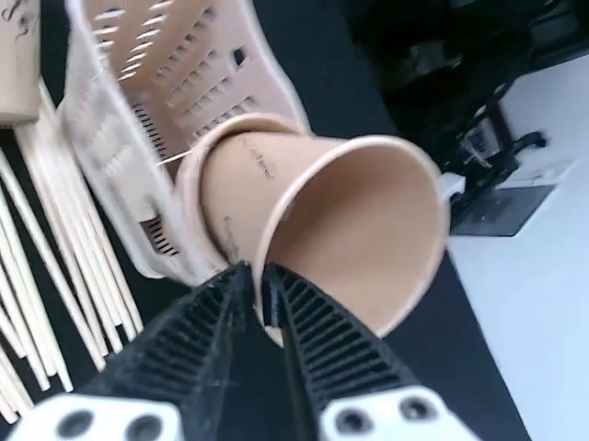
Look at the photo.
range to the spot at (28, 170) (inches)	10.8
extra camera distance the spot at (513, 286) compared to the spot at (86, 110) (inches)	31.9
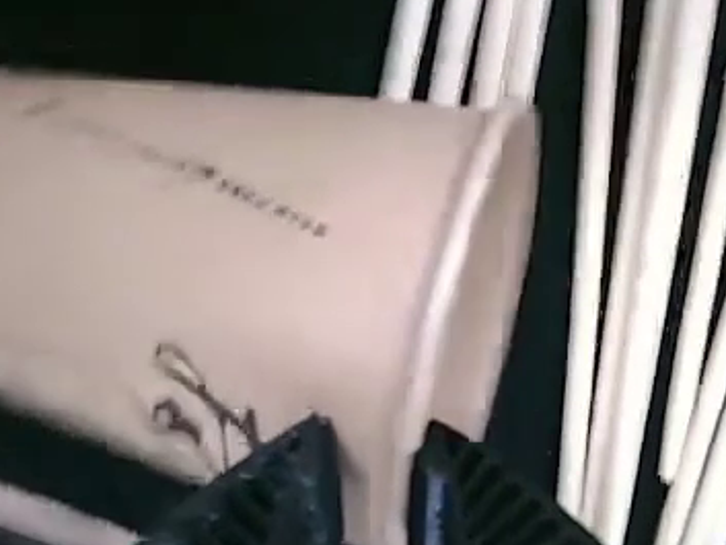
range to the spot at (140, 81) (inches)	6.9
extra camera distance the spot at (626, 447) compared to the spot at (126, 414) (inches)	1.8
